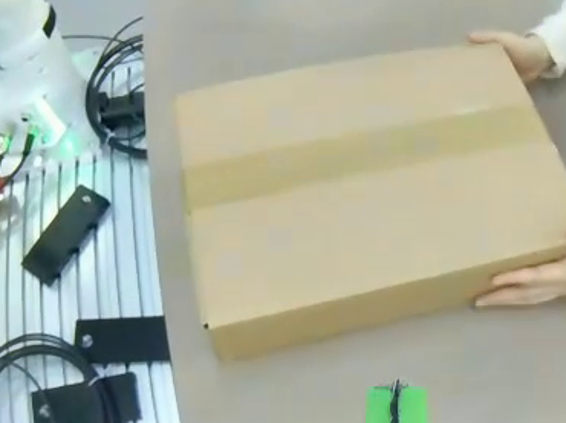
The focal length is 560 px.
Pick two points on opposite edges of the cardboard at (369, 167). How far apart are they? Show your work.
Physical span ≈ 26.0 cm
Opposite edges: (344, 62), (405, 316)
Span in the image = √((405 - 344)² + (316 - 62)²) = 261 px
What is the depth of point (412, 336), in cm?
53.6
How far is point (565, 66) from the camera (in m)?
0.632
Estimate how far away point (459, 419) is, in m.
0.505
